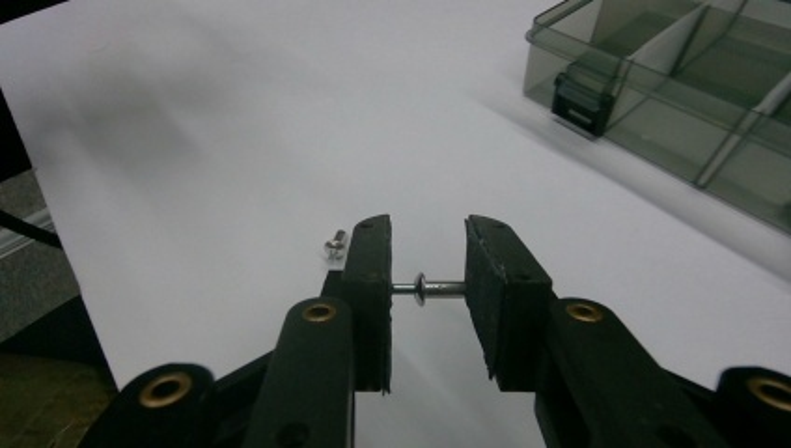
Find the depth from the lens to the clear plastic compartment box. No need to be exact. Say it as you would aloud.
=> Fifteen centimetres.
